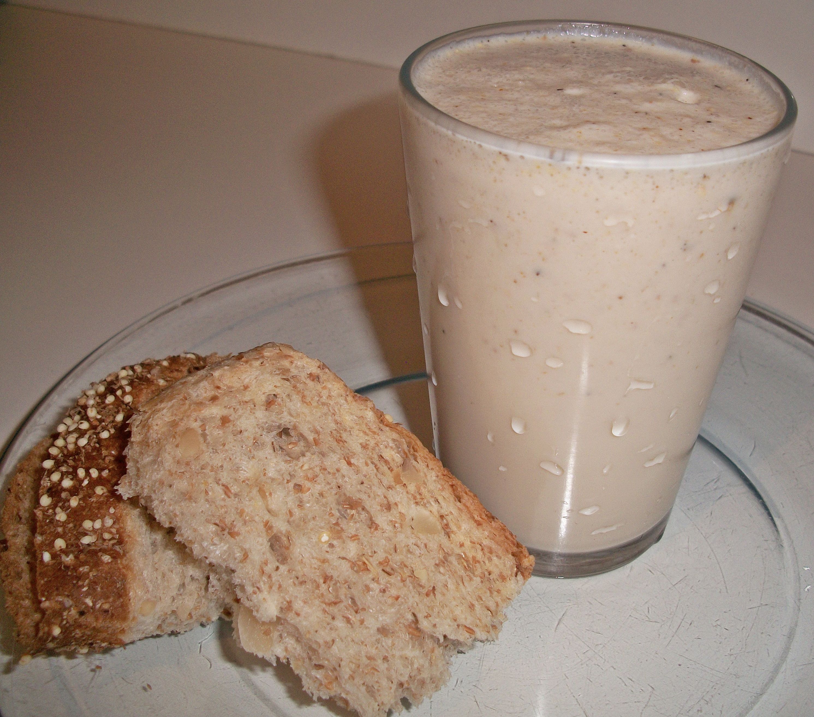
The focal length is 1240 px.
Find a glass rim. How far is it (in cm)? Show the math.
Location: (598, 156)
Edge pixels: (399, 81), (796, 117)
Size in the image = √((796 - 399)² + (117 - 81)²) = 399 px
Physical size ≈ 8.3 cm
Depth = focal length · physical size / size in the image = 1240 · 8.3 / 399 = 25.8 cm
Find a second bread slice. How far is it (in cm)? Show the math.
Location: (325, 526)
Edge pixels: (168, 389), (465, 646)
Size in the image = √((465 - 168)² + (646 - 389)²) = 393 px
Physical size ≈ 9.3 cm
Depth = focal length · physical size / size in the image = 1240 · 9.3 / 393 = 29.3 cm
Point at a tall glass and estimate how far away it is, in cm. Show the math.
Location: (579, 310)
Edge pixels: (558, 574), (599, 25)
Size in the image = √((599 - 558)² + (574 - 25)²) = 551 px
Physical size ≈ 12.2 cm
Depth = focal length · physical size / size in the image = 1240 · 12.2 / 551 = 27.5 cm
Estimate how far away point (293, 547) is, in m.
0.287
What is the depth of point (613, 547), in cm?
32.8
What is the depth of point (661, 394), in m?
0.288
